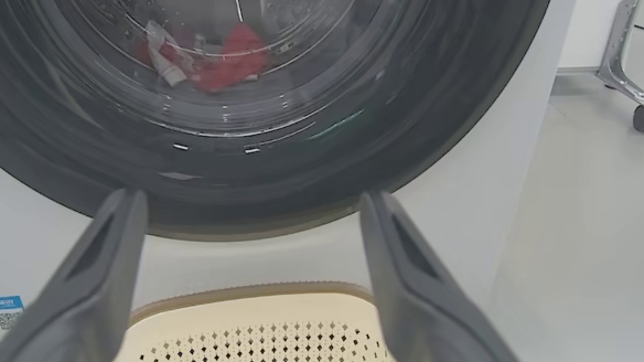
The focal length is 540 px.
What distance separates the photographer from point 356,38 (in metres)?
0.449

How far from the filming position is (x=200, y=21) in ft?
1.576

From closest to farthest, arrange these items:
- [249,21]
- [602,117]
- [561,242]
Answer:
1. [249,21]
2. [561,242]
3. [602,117]

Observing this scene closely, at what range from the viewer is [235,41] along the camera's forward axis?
49.5cm

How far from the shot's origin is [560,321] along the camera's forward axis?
72.7 centimetres

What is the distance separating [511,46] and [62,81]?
33.9cm

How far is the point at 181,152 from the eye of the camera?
428mm

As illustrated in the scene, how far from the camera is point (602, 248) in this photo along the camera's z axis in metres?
0.857

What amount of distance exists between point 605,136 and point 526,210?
0.351m

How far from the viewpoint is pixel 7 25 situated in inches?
14.16

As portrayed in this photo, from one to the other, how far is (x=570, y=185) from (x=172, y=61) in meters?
0.765

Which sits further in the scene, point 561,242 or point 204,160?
point 561,242

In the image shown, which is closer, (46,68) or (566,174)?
(46,68)

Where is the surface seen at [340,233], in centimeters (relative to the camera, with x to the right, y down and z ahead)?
(1.7, 5.2, 54.1)

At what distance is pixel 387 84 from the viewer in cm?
42.8

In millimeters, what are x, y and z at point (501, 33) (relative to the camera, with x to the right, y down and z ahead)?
(130, -108, 403)

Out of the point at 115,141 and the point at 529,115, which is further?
the point at 529,115

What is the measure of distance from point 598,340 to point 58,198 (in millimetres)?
650

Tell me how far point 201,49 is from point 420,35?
8.07 inches

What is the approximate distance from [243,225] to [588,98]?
1.095m

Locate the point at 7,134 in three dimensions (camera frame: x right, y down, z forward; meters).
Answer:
(-0.234, -0.034, 0.375)

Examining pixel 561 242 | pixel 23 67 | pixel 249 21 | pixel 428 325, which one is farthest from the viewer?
pixel 561 242

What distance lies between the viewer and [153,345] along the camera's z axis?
0.514 metres
